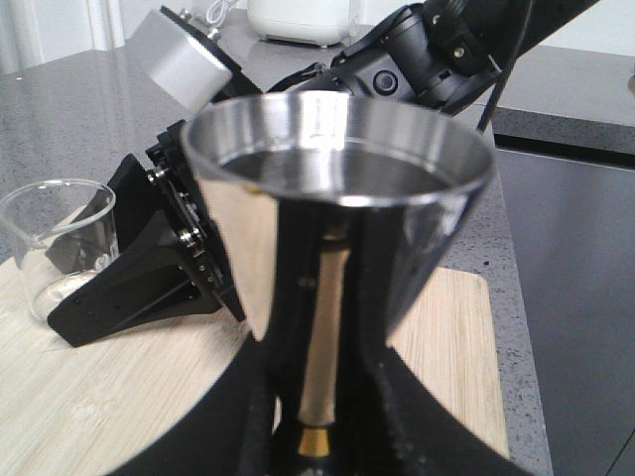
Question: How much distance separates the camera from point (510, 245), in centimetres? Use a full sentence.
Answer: The distance from the camera to point (510, 245) is 37.7 centimetres.

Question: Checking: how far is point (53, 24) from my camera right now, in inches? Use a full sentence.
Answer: Along the camera's viewing axis, point (53, 24) is 28.2 inches out.

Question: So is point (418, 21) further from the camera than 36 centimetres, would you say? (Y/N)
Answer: N.

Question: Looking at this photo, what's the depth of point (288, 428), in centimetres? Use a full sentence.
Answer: The estimated depth of point (288, 428) from the camera is 7.2 centimetres.

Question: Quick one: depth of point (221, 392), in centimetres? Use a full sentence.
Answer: Looking through the camera, point (221, 392) is about 7.5 centimetres away.

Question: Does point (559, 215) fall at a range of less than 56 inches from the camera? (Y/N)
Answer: Y.

